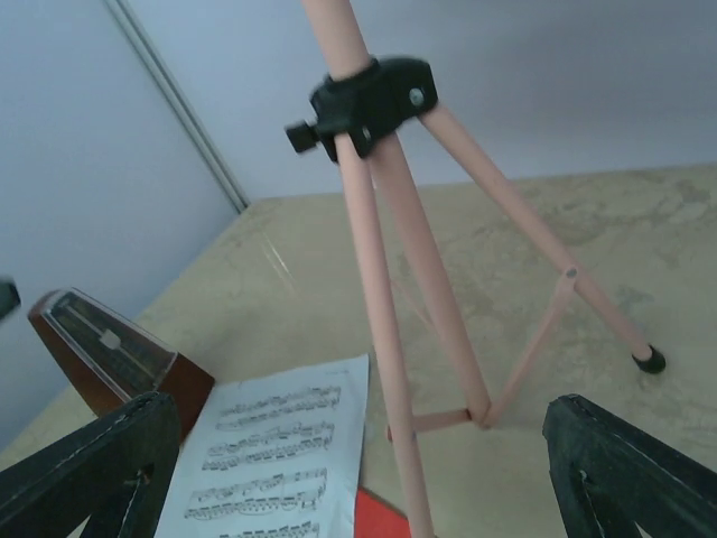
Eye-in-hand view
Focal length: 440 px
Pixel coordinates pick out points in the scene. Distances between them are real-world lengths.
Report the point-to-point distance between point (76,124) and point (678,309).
A string stretched from point (76,124) to point (678,309) would measure 865 mm.
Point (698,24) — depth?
As far as I can tell, point (698,24) is 437 mm from the camera.
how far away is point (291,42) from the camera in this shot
From the lens, point (291,42) is about 661 mm away.
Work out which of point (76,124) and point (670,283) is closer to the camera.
From the camera's viewpoint, the closer of point (76,124) and point (670,283) is point (670,283).
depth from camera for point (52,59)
The camera sees point (52,59) at a depth of 686 mm.
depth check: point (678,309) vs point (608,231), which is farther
For point (678,309) versus point (608,231), the deeper object is point (608,231).
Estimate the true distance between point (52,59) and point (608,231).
Taking depth into account, point (52,59) and point (608,231) are 842 mm apart.
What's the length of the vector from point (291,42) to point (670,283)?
A straight line from point (291,42) to point (670,283) would be 589 mm long.
